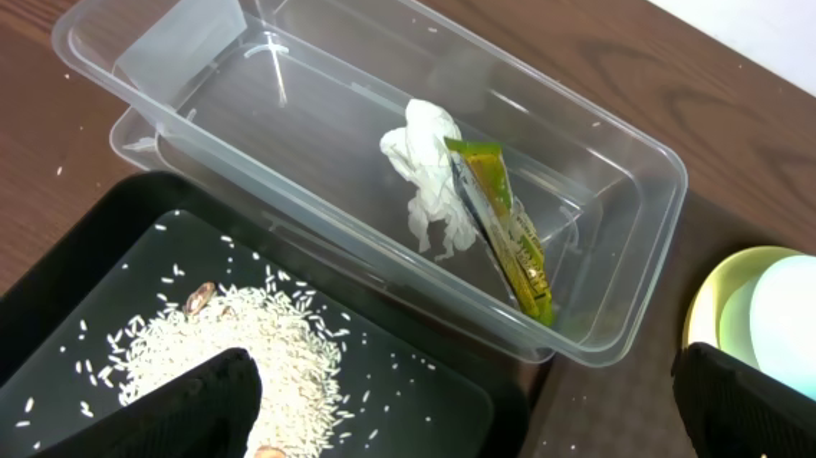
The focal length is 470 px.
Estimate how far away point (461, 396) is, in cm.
29.7
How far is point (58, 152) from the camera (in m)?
0.302
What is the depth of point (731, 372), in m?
0.075
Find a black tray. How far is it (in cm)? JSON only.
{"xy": [81, 286], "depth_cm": 27.1}
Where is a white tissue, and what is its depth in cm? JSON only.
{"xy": [413, 147], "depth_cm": 31.1}
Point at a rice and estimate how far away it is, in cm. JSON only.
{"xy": [180, 340], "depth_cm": 27.5}
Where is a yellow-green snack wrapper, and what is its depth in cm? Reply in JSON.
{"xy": [480, 171], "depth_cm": 30.8}
